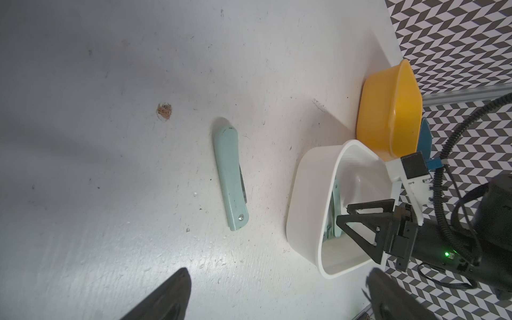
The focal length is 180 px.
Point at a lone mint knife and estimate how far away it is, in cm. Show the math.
Location: (231, 177)
Edge pixels: (223, 123), (237, 230)
Apparent size = √((237 - 223)² + (230 - 123)²) = 108 px
Physical size ≈ 10.3 cm
Depth = focal length × physical size / apparent size = 180 × 10.3 / 108 = 17.2 cm
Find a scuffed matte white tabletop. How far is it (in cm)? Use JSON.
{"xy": [110, 83], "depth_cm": 11.9}
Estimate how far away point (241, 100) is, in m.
0.188
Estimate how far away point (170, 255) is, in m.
0.156
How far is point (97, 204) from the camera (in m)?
0.121
